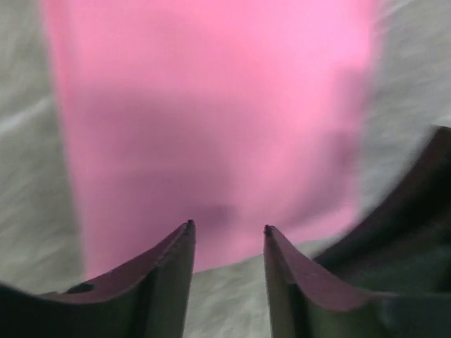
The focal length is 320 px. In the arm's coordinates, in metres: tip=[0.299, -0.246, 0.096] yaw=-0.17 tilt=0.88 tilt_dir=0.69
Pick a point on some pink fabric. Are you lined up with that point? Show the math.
Pink fabric: pixel (212, 108)
Where the gripper would land if it went straight down: (156, 194)
Gap right in the picture ≈ 0.042 m
Gap up in the picture ≈ 0.055 m
Picture right, in the arm's axes = (cos(yaw), sin(yaw)) = (cos(-0.17), sin(-0.17)) = (0.986, -0.169)
Picture up, in the arm's axes = (-sin(yaw), cos(yaw)) = (0.169, 0.986)
Move = gap right × picture right + gap up × picture up = 0.042 × (0.986, -0.169) + 0.055 × (0.169, 0.986) = (0.051, 0.047) m
New position = tip + move = (0.299, -0.246) + (0.051, 0.047) = (0.350, -0.199) m
Length of the move = √(0.051² + 0.047²) = 0.069 m
Lined up (within 0.02 m)? 0.069 ≥ 0.02, so no
